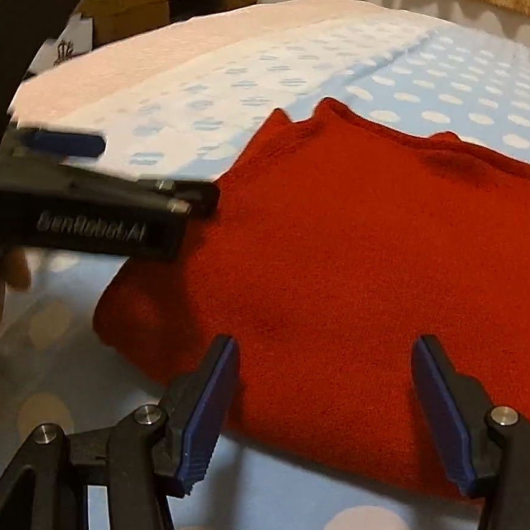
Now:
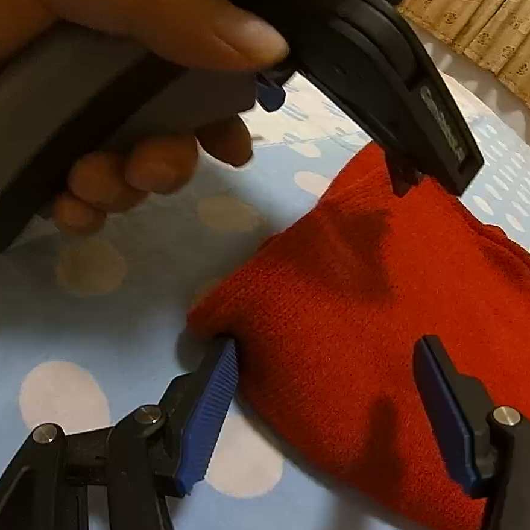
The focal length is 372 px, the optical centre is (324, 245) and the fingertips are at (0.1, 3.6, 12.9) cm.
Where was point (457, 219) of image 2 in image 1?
[389, 144]
